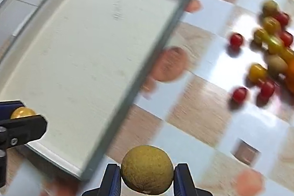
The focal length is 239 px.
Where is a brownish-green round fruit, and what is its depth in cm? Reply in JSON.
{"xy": [147, 175], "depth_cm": 11.6}
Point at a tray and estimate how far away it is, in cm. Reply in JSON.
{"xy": [90, 56], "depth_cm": 31.1}
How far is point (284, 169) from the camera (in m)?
0.220
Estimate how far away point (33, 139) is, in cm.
16.1
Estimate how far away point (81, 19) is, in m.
0.340
